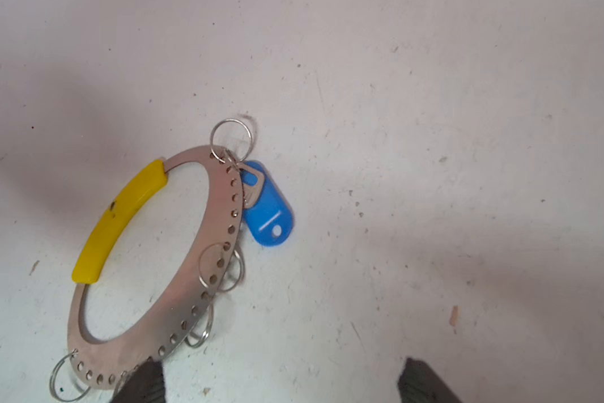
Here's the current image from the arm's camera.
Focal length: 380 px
Were the blue tag at (x=270, y=219) and the yellow segment swapped, would the camera then see the blue tag at (x=270, y=219) to the left or right of the yellow segment?
A) right
B) left
B
If the wrist camera were aimed at the yellow segment, which way should it pan to aim at the blue tag at (x=270, y=219), right or left?
A) left
B) right
B
